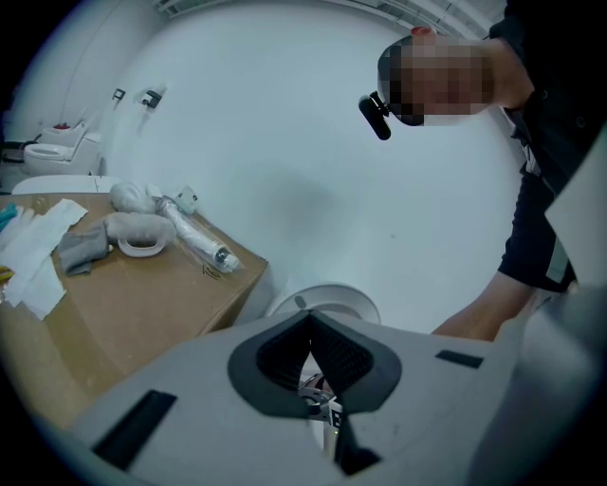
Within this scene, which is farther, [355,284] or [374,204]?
[355,284]

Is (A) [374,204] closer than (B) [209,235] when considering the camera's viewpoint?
No

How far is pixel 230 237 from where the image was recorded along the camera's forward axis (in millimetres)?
574

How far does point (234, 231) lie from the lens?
569 millimetres

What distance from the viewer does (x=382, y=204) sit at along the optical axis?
1.761ft

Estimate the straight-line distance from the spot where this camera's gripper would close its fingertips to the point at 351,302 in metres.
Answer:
0.30

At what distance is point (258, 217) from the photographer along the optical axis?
55.8 cm

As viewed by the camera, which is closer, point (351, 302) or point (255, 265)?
point (351, 302)

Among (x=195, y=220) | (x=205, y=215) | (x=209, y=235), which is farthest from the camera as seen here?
(x=205, y=215)

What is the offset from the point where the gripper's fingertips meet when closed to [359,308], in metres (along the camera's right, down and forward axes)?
(0.144, 0.135, 0.256)

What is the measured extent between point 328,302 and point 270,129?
67.3 centimetres

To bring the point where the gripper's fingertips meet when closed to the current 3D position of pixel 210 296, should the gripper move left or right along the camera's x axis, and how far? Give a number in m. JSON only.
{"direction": "left", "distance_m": 0.228}

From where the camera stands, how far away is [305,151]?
20.07 inches

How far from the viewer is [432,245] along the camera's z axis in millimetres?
558

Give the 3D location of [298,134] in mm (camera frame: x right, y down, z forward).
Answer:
(-30, -431, 498)

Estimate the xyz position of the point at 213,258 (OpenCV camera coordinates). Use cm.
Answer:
(-27.1, 5.2, 38.0)

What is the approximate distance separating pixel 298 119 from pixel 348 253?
60.2 cm

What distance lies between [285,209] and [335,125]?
40.6 cm

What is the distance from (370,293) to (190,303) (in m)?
0.66

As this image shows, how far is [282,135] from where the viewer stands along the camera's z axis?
0.50m

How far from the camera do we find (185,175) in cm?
53.0

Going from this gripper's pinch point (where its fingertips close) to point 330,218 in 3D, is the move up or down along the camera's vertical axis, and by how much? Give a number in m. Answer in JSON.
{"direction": "up", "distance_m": 0.142}

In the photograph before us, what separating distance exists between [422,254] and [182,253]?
0.94m

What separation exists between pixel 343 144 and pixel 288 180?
0.27 metres

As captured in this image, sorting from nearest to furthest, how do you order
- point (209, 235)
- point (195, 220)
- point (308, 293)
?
point (308, 293)
point (209, 235)
point (195, 220)

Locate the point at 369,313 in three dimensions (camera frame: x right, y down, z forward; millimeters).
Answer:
(185, 211, 369)

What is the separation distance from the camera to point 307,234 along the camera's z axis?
565 millimetres
